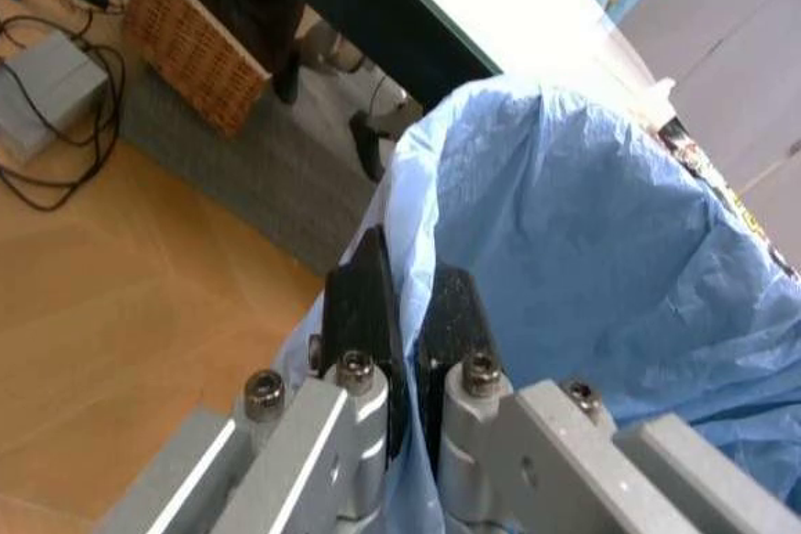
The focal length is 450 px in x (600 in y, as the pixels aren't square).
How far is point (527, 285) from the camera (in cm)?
20.2
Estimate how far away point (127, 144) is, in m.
1.002
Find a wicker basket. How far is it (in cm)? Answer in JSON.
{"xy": [181, 39], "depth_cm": 92.3}
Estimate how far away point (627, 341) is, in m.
0.203
